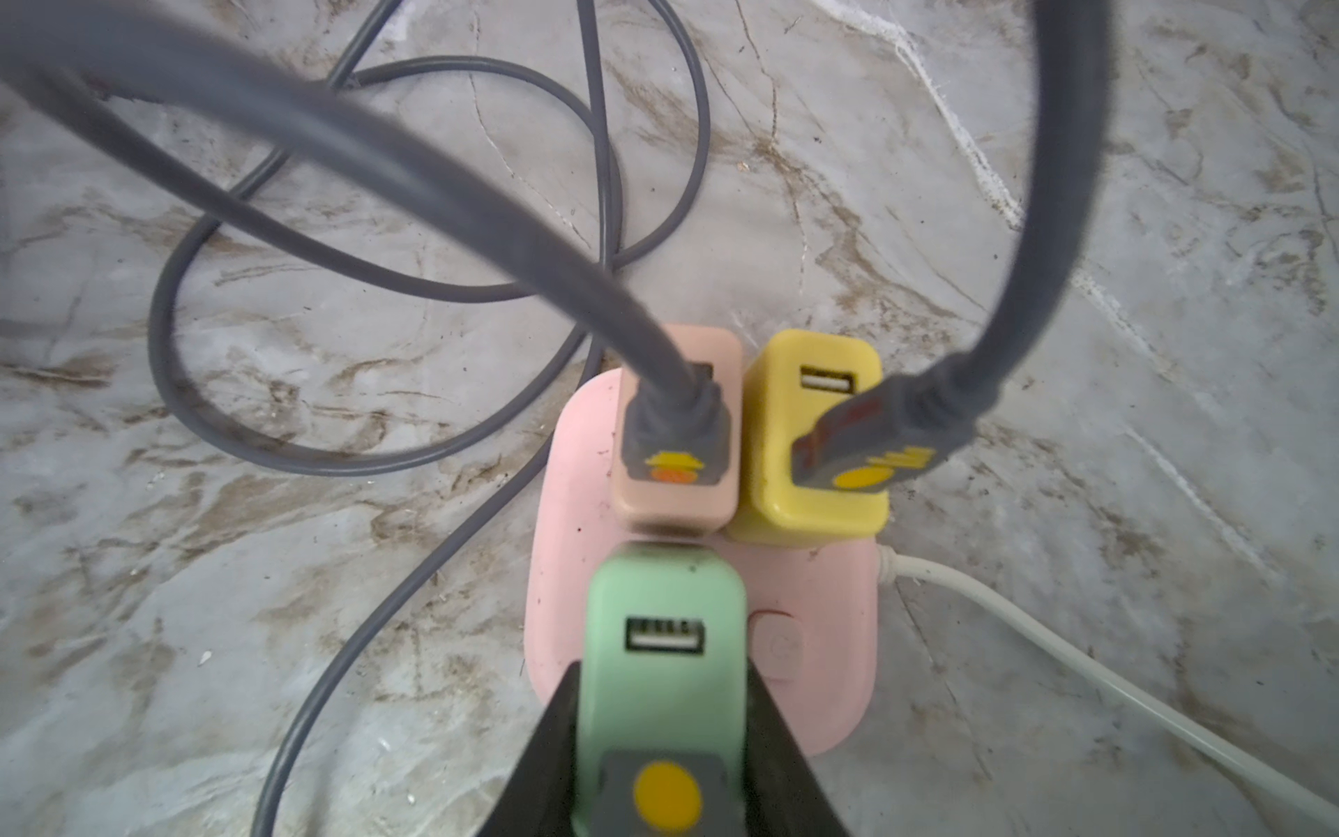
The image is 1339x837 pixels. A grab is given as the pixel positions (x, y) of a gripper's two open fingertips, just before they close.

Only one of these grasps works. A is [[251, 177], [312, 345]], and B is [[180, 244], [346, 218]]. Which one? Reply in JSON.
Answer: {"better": "A", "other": "slips"}

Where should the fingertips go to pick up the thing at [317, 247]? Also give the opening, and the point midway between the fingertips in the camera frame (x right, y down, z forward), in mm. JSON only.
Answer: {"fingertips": [[160, 263], [388, 220]], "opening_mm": 54, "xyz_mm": [-96, -41, 118]}

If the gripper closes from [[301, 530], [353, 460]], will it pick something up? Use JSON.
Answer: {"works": false, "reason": "misses"}

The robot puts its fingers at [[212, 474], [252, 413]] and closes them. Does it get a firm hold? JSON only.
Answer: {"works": true}

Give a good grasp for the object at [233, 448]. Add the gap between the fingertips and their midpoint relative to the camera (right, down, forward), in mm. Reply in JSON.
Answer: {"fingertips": [[205, 483], [259, 405]], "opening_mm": 28, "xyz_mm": [-145, 9, 159]}

